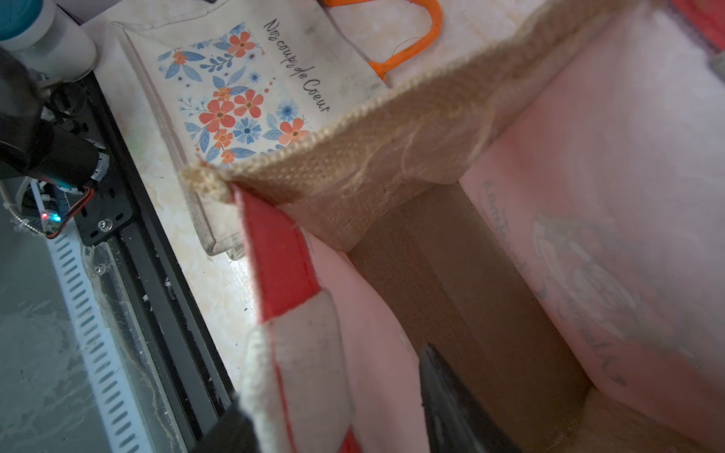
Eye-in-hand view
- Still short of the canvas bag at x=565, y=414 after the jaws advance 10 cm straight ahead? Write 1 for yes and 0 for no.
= 0
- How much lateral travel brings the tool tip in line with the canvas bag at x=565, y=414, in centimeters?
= 20.2 right
